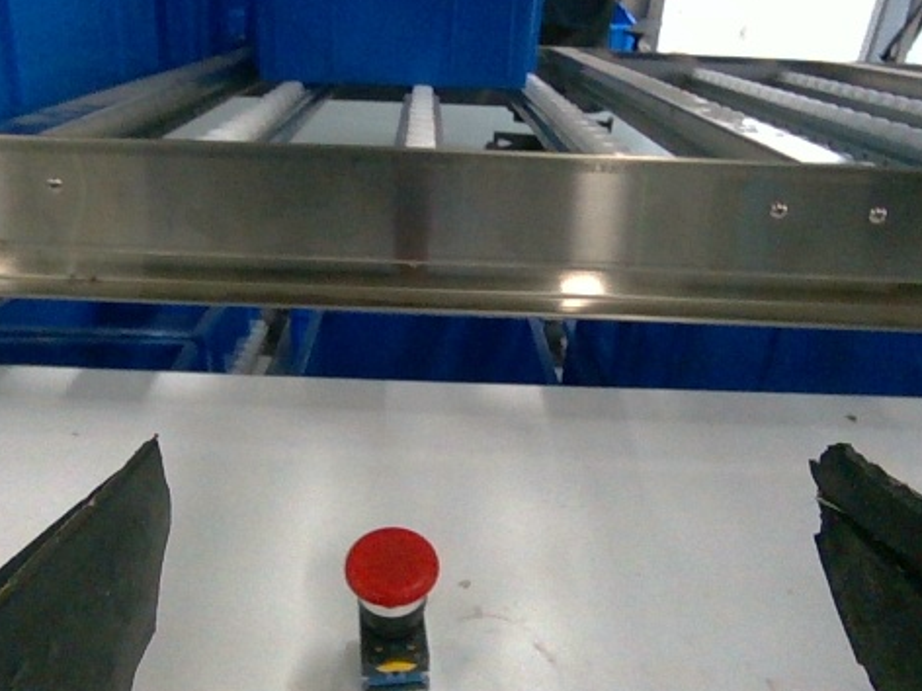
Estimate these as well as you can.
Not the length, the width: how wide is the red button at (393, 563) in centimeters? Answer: roughly 3.6 centimeters
